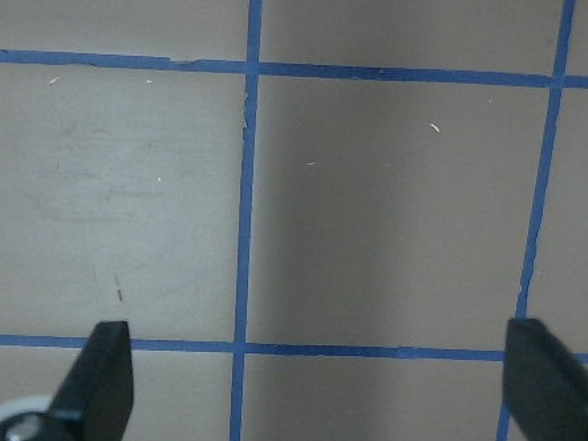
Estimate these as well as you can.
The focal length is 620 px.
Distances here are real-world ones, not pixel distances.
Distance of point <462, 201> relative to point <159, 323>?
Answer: ~27 cm
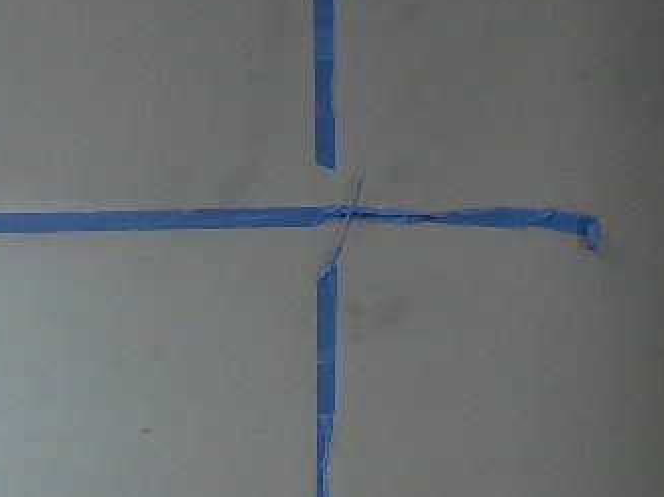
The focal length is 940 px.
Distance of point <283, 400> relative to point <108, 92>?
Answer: ~18 cm
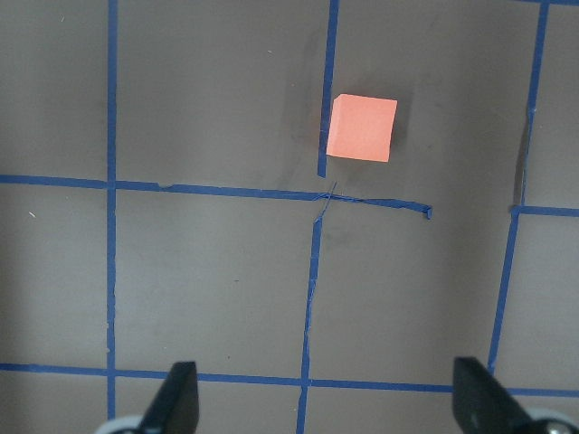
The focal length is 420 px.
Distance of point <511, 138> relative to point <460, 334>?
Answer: ~24 cm
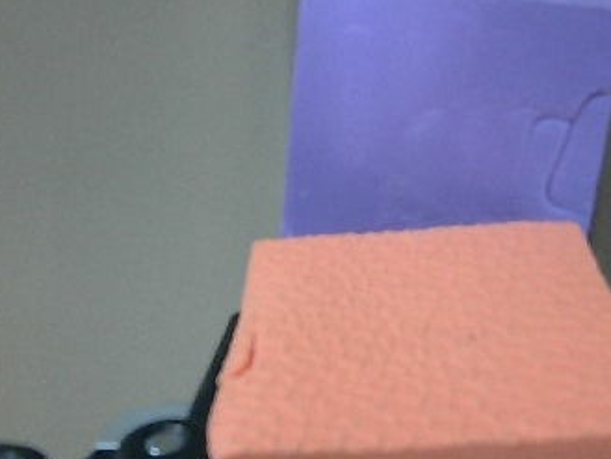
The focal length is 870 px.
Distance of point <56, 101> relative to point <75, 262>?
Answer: ~5 cm
